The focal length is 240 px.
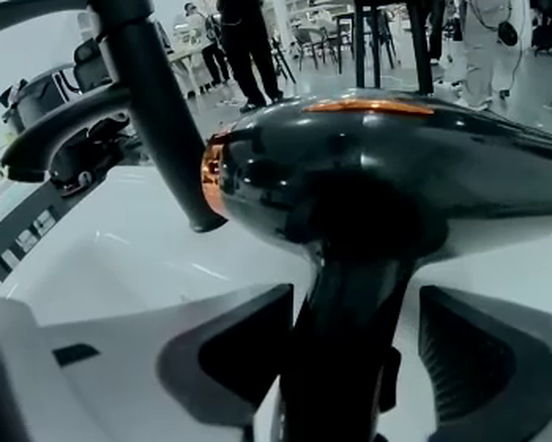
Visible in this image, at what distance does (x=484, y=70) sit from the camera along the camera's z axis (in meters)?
0.828

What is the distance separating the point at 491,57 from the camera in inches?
30.06

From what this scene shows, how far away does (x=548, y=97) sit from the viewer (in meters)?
0.808

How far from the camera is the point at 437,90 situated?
1.332 metres

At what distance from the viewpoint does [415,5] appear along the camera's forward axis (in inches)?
30.99

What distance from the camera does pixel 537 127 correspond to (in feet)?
2.315

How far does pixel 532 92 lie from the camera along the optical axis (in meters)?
0.918
